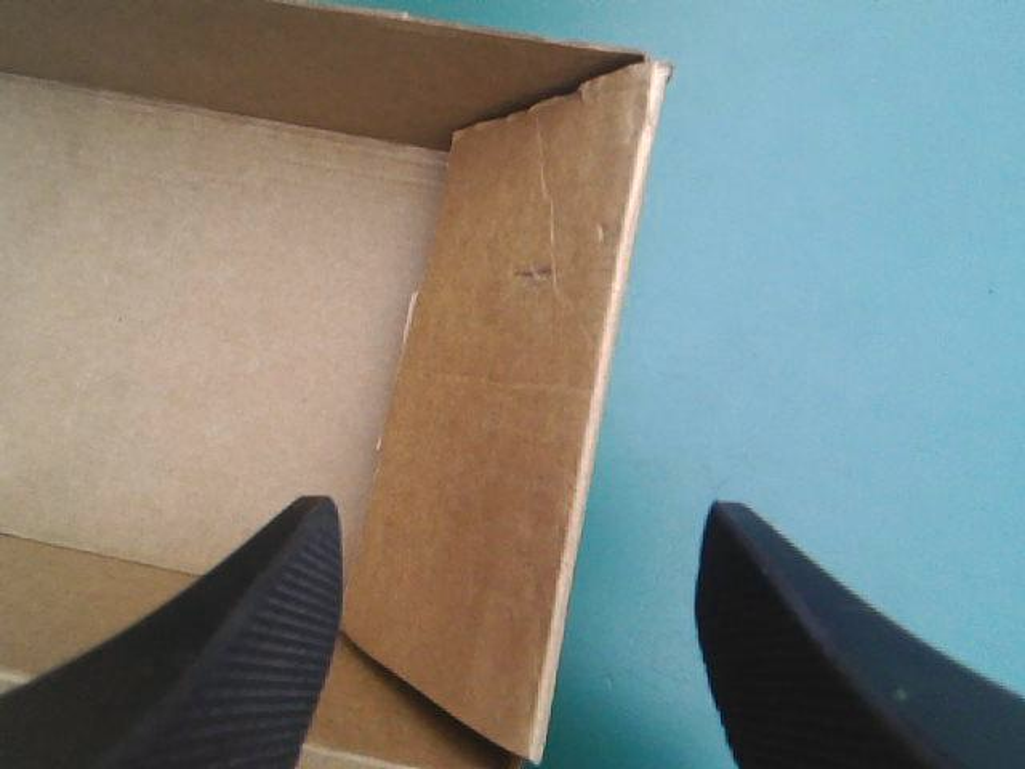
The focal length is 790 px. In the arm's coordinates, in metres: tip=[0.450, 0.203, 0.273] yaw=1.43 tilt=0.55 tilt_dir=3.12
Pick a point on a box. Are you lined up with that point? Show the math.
Box: at (314, 244)
Spot straight below the gripper: (537, 533)
Offset right in the picture ≈ -0.094 m
Offset up in the picture ≈ 0.107 m
Picture right, in the arm's axes = (cos(yaw), sin(yaw)) = (cos(1.43), sin(1.43)) = (0.140, 0.990)
Picture up, in the arm's axes = (-sin(yaw), cos(yaw)) = (-0.990, 0.140)
Move = offset right × picture right + offset up × picture up = -0.094 × (0.140, 0.990) + 0.107 × (-0.990, 0.140) = (-0.119, -0.078) m
New position = tip + move = (0.450, 0.203) + (-0.119, -0.078) = (0.331, 0.125) m
Length of the move = √((-0.119)² + (-0.078)²) = 0.142 m
Lined up (within 0.02 m)? 0.142 ≥ 0.02, so no
